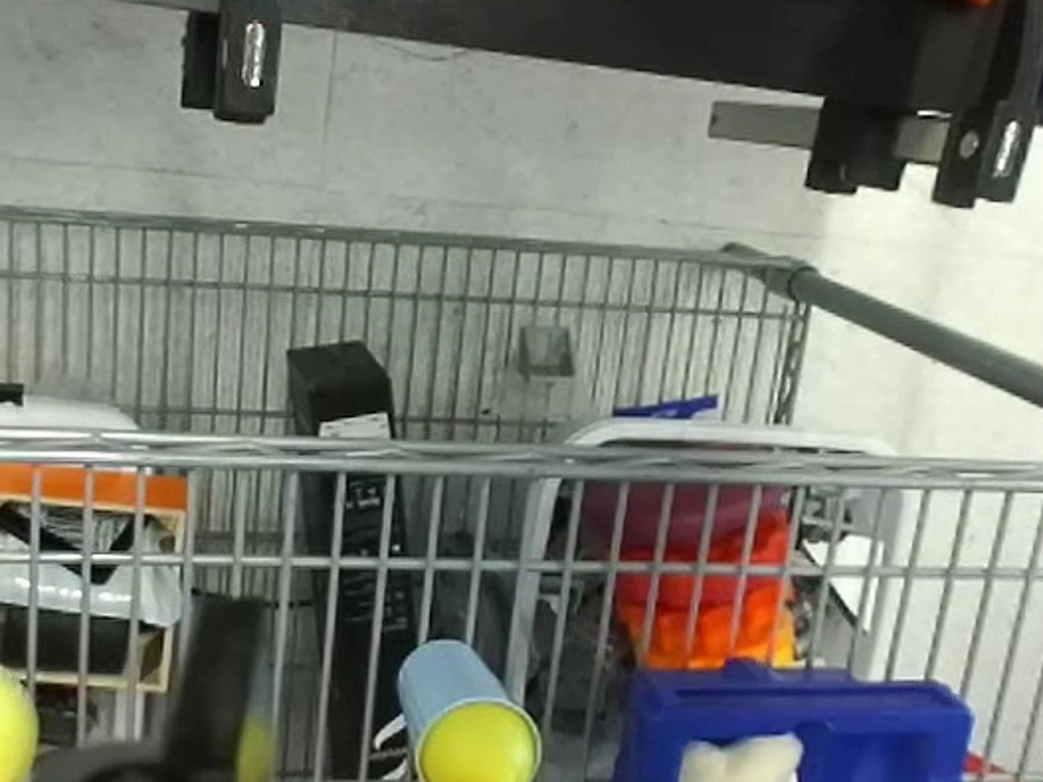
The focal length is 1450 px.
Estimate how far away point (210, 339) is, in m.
1.254
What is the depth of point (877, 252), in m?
1.405
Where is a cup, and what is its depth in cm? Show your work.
Location: (474, 733)
Edge pixels: (415, 765), (504, 689)
Size in the image = √((504 - 415)² + (765 - 689)²) = 117 px
Physical size ≈ 4.5 cm
Distance from the camera = focal length × physical size / size in the image = 1450 × 4.5 / 117 = 55.8 cm
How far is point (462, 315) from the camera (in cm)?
128.4
